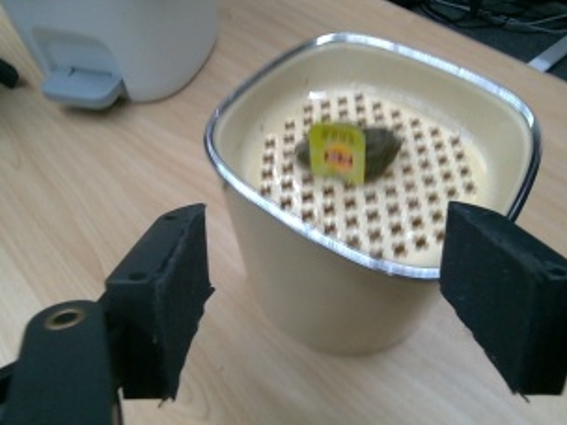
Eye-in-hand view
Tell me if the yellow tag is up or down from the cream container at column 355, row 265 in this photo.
up
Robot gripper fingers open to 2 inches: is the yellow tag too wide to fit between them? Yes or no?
no
